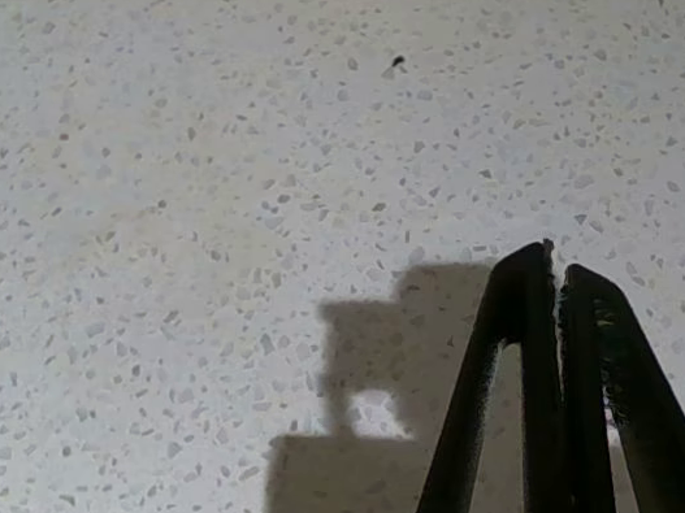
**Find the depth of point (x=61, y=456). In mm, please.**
262 millimetres

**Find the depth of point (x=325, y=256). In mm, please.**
274 millimetres

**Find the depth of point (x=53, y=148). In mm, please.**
311 millimetres

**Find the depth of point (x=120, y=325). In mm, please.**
277 millimetres

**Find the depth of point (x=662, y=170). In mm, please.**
263 millimetres

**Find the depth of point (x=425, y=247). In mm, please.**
268 millimetres

